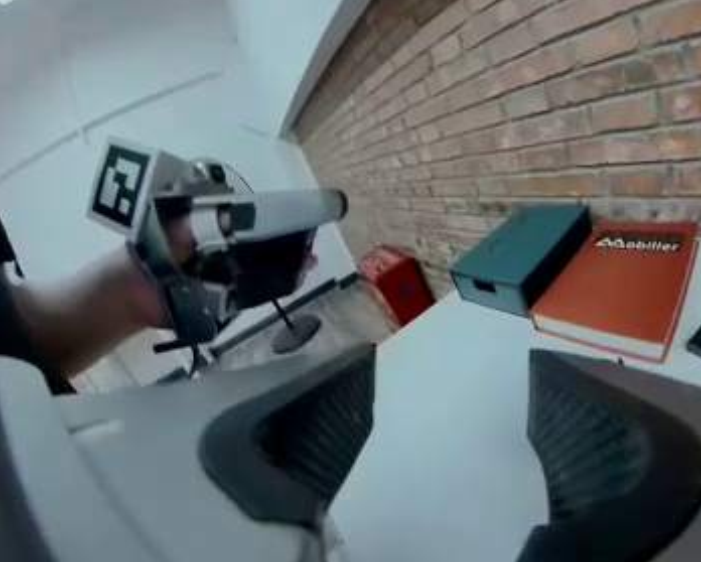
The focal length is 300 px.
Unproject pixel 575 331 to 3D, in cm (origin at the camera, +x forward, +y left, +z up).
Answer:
(29.5, -25.2, -7.3)

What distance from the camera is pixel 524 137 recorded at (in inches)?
18.99

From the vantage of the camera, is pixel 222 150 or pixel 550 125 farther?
pixel 222 150

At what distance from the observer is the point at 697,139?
197mm

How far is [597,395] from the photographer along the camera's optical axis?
2.29 inches

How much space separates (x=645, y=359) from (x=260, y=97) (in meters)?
2.637

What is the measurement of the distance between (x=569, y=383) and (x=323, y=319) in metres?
2.541

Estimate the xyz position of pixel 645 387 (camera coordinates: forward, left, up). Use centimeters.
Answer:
(5.1, -6.6, -3.1)

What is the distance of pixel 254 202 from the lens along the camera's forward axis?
0.207 metres

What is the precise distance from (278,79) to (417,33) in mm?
1101

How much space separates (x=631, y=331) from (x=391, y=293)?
46.22 inches

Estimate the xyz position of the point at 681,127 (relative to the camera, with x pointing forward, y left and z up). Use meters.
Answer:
(0.210, -0.433, 0.185)

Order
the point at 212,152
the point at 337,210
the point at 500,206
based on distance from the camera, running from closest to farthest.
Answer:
the point at 337,210 < the point at 500,206 < the point at 212,152

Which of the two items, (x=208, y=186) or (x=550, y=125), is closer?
(x=208, y=186)

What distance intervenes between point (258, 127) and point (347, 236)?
3.843ft

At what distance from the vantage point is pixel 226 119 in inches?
91.63

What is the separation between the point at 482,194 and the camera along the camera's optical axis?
707 millimetres

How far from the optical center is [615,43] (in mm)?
224

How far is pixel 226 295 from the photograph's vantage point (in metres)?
0.253

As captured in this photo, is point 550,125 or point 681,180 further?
point 550,125

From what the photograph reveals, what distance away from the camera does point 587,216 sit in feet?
1.340

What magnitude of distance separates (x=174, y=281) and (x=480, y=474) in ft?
1.002

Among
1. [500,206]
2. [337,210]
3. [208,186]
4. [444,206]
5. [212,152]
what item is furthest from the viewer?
[212,152]
